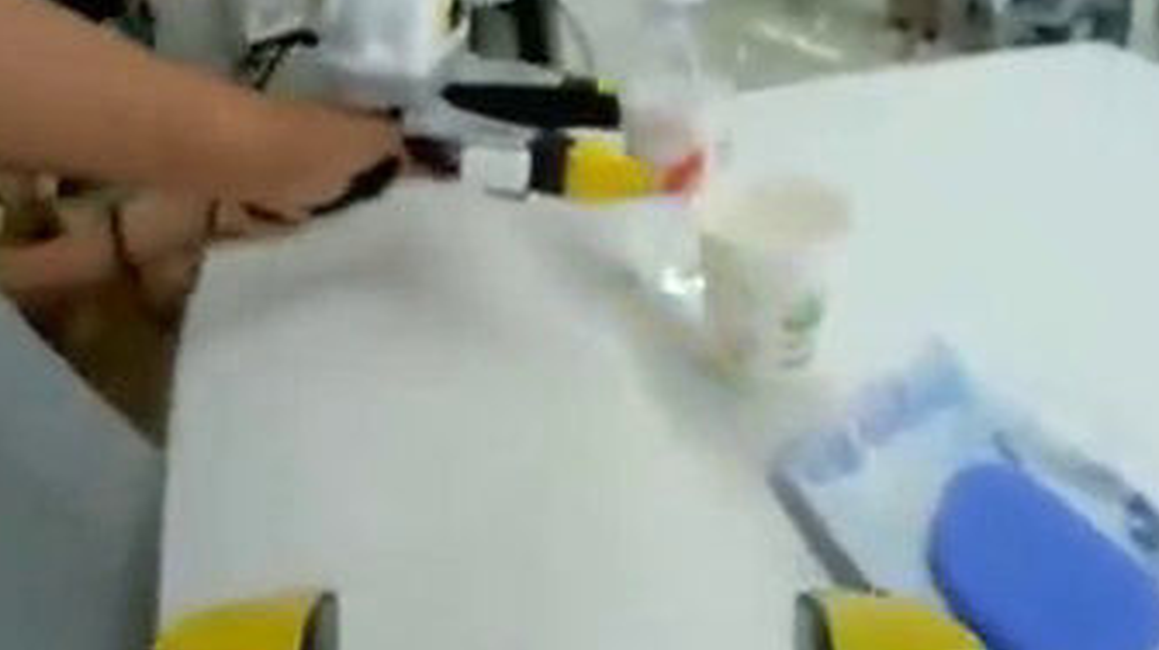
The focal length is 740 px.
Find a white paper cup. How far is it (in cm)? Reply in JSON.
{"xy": [755, 274], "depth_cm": 29.1}
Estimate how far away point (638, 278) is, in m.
0.42
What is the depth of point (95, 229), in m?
0.51
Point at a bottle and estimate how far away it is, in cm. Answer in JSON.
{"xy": [669, 95], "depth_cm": 33.7}
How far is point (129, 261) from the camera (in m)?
0.51
